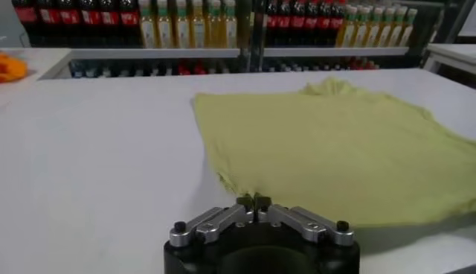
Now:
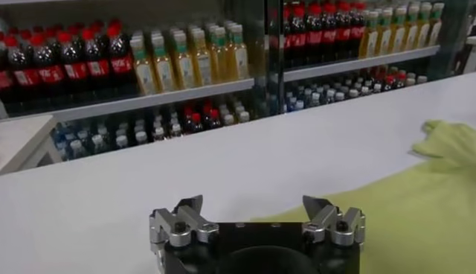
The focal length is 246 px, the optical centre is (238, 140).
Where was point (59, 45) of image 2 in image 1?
out of view
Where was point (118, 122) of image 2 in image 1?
[120, 69]
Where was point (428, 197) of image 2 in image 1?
[299, 126]
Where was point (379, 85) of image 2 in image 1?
hidden
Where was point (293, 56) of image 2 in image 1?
[277, 35]
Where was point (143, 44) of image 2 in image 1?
[150, 3]
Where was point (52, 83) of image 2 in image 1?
[70, 25]
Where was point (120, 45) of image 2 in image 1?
[129, 1]
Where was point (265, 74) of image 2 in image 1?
[250, 46]
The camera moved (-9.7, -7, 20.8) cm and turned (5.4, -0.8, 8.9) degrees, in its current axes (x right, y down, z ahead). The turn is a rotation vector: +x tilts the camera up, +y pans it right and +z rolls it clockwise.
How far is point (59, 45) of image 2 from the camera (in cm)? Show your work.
In image 1: out of view, so can't triangulate
Estimated depth ~ 77.6 cm
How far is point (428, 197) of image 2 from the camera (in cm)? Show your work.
In image 1: (299, 126)
Lens distortion: small
With the camera's turn undone = (299, 126) rotated by (-5.4, 0.8, -8.9) degrees = (301, 140)
Parallax in x = 301 - 428 = -127 px
Pixels from centre = 301 - 238 = 63 px
Depth = (focal length * move right - pixels from centre * move ahead) / parallax = (246 * (-9.7) - 63 * 20.8) / (-127) = (-2386.2 - 1310.4) / (-127) = -3696.6 / (-127) = 29.1 cm
